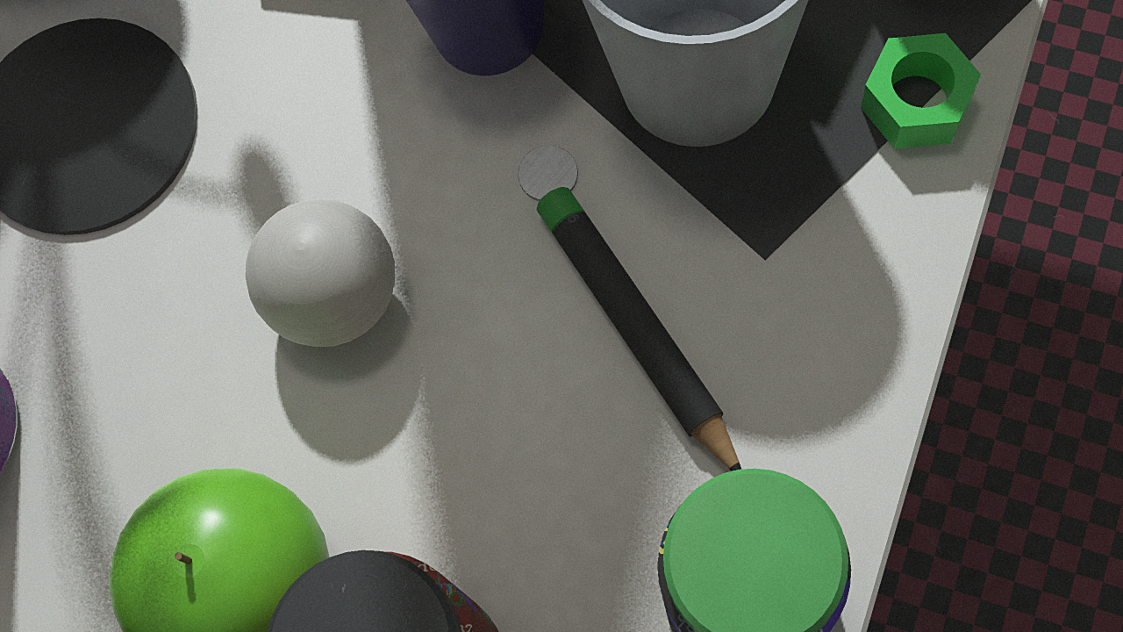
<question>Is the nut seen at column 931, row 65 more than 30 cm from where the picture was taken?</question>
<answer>Yes.</answer>
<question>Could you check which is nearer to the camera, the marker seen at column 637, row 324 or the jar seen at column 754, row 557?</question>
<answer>The jar.</answer>
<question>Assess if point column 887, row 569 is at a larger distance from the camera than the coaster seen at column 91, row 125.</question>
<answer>Yes.</answer>
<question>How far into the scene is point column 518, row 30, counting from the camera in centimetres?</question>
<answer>58.2 cm.</answer>
